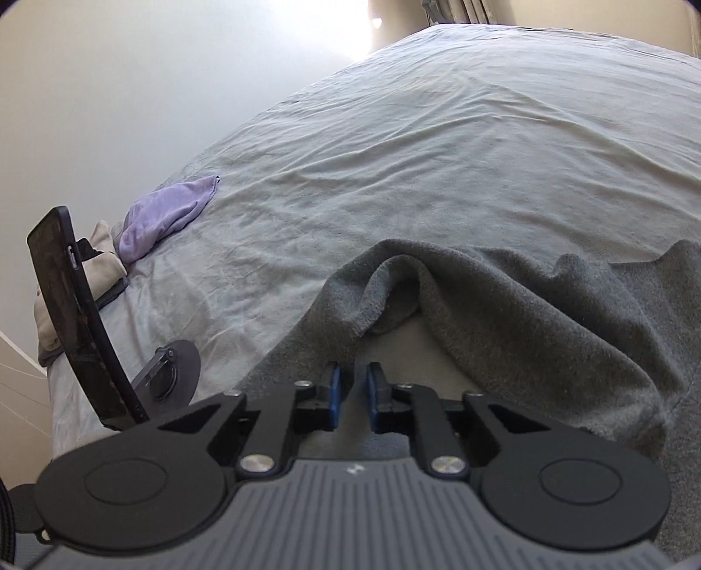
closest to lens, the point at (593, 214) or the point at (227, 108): The point at (593, 214)
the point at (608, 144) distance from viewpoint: 0.217 meters
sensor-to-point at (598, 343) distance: 0.116 meters
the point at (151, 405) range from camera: 0.221 meters
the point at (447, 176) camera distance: 0.270 meters
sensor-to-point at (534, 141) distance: 0.264 meters
